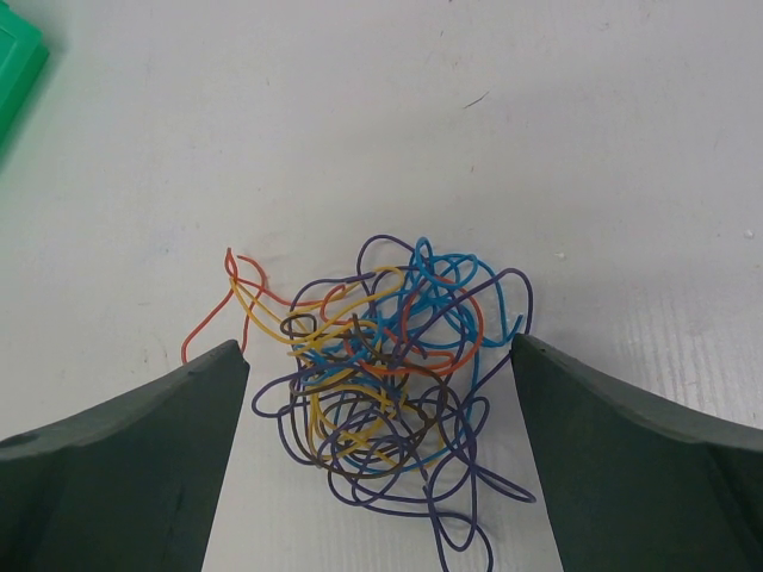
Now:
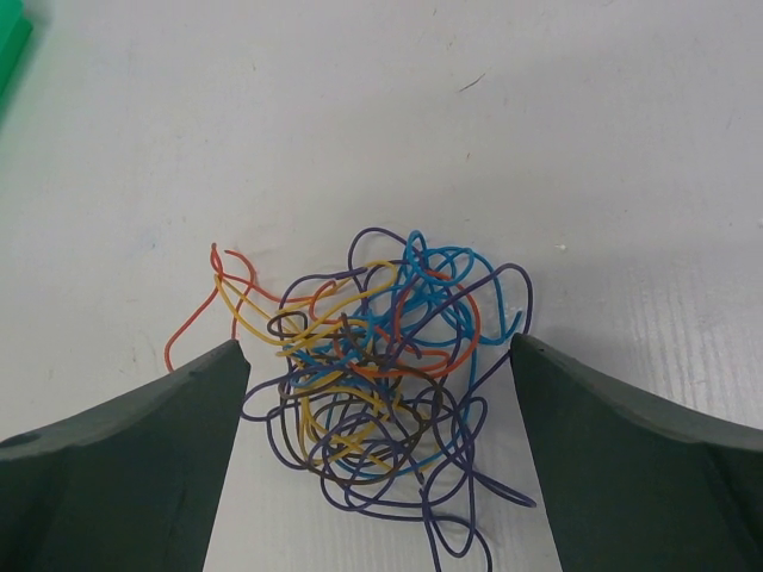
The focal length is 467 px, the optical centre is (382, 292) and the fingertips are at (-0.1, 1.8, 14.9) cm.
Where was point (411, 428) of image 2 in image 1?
[416, 426]
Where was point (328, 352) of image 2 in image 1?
[337, 353]
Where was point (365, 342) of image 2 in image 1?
[374, 342]
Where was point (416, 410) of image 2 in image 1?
[421, 409]
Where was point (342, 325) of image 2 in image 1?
[353, 326]
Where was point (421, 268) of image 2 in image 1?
[428, 272]
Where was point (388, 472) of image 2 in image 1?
[393, 467]
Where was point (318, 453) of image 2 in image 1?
[327, 449]
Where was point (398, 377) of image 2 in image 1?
[405, 375]
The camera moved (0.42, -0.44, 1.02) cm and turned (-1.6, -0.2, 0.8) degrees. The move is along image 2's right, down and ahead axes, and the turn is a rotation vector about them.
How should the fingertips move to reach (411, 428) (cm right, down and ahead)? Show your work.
Match in image 1: (416, 426)
Lens distortion: small
With the camera's turn undone = (416, 426) rotated by (1.6, 0.2, -0.8) degrees = (419, 412)
Disparity in y = 412 - 428 = -16 px
Pixels from centre = 412 - 292 = 120 px
Depth = (focal length * move down - pixels from centre * move ahead) / disparity = (467 * (-0.44) - 120 * 1.02) / (-16) = (-205.48 - 122.4) / (-16) = -327.88 / (-16) = 20.5 cm
Right of the camera = (x - centre x) * depth / focal length = (411 - 382) * 20.5 / 467 = 1.3 cm
Down from the camera = (y - centre y) * depth / focal length = (428 - 292) * 20.5 / 467 = 6.0 cm
From the fingertips = (right, down, depth) - fingertips = (1.3, 6.0, 20.5) - (-0.1, 1.8, 14.9) = (1.4, 4.2, 5.6) cm
Is that point where the fingertips would close? no
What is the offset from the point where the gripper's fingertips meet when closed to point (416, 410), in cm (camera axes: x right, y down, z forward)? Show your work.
Match in image 1: (421, 409)
Lens distortion: small
With the camera's turn undone = (421, 409) rotated by (1.6, 0.2, -0.8) degrees = (424, 395)
Disparity in y = 395 - 410 = -15 px
Pixels from centre = 395 - 292 = 103 px
Depth = (focal length * move down - pixels from centre * move ahead) / disparity = (467 * (-0.44) - 103 * 1.02) / (-15) = (-205.48 - 105.06) / (-15) = -310.54 / (-15) = 20.7 cm
Right of the camera = (x - centre x) * depth / focal length = (416 - 382) * 20.7 / 467 = 1.5 cm
Down from the camera = (y - centre y) * depth / focal length = (410 - 292) * 20.7 / 467 = 5.2 cm
From the fingertips = (right, down, depth) - fingertips = (1.5, 5.2, 20.7) - (-0.1, 1.8, 14.9) = (1.6, 3.4, 5.8) cm
Is that point where the fingertips would close? no
